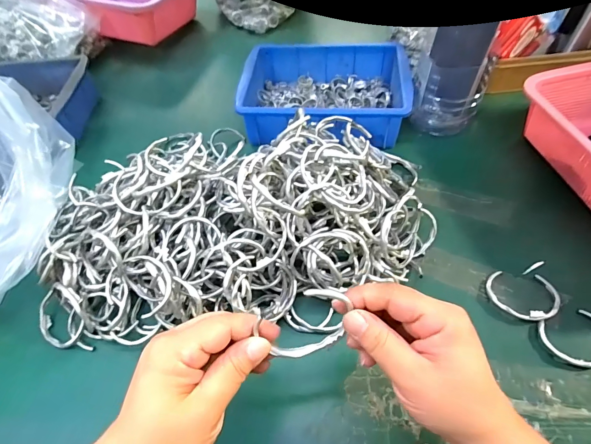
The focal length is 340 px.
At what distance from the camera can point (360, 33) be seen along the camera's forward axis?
72.9cm

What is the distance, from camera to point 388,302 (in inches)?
8.34

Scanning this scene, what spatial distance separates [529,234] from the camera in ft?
1.34

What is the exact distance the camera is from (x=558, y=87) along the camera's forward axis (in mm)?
458

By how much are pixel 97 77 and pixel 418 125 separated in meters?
0.59

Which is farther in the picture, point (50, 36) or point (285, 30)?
point (285, 30)

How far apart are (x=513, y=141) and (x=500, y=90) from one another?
0.329ft

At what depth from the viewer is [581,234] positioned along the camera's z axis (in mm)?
396

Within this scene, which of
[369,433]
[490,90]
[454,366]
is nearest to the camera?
[454,366]

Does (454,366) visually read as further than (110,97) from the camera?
No

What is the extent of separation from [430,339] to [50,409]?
0.36 meters

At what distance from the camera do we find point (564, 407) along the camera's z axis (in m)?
0.30

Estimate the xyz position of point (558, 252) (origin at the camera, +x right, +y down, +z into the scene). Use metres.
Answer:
(0.300, 0.035, 0.389)

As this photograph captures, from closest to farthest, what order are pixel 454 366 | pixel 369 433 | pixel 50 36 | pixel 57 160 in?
pixel 454 366 < pixel 369 433 < pixel 57 160 < pixel 50 36

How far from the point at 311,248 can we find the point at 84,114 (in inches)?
18.85

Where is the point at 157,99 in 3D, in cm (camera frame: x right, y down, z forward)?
(-25.8, -22.9, 63.8)

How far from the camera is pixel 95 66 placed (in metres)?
0.67

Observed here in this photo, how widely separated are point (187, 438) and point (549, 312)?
0.35 m

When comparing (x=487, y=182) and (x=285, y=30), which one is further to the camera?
(x=285, y=30)

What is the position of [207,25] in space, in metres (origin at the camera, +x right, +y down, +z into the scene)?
(-0.198, -0.443, 0.768)

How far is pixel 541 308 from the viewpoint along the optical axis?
0.35m

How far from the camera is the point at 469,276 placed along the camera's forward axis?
380 millimetres

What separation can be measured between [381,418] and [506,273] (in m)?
0.21
